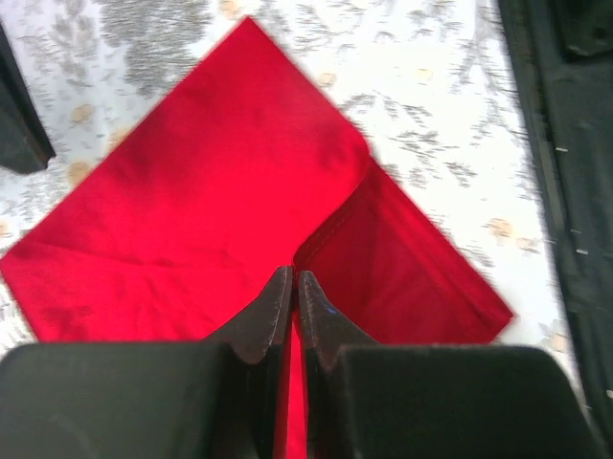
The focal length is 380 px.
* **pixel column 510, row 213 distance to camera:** 19.7 cm
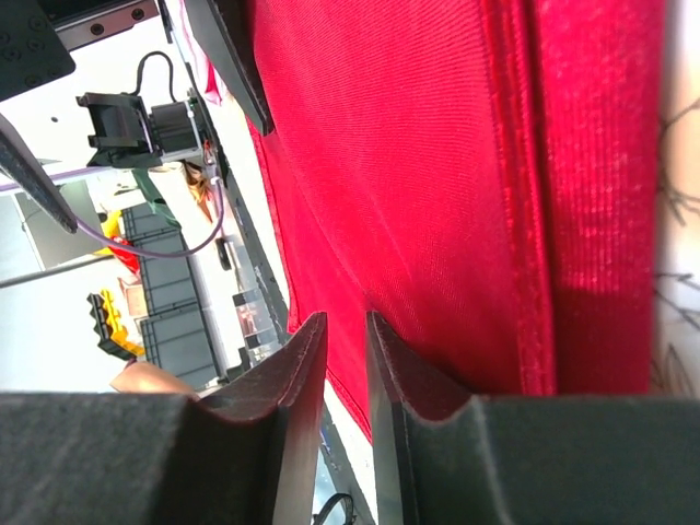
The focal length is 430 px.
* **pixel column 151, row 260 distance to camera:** 268.6 cm
